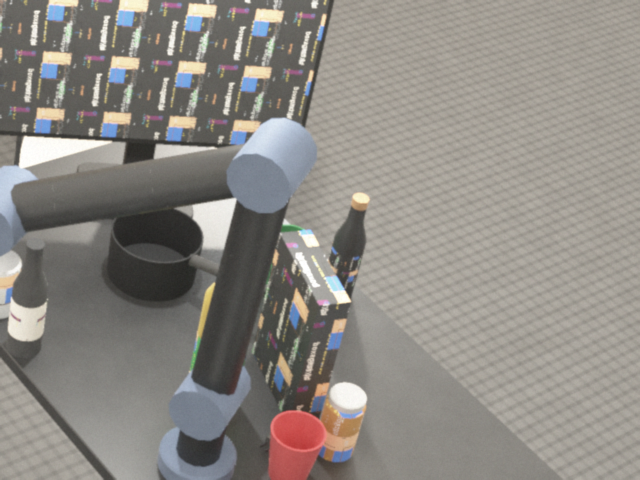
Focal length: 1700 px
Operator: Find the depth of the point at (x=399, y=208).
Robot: 16.4 feet
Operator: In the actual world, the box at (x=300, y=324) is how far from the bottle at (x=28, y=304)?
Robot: 1.5 feet
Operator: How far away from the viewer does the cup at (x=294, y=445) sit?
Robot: 9.3 feet
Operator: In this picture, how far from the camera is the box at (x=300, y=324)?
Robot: 9.3 feet
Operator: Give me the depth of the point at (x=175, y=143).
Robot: 10.7 feet
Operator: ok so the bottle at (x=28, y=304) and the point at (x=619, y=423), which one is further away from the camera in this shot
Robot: the point at (x=619, y=423)
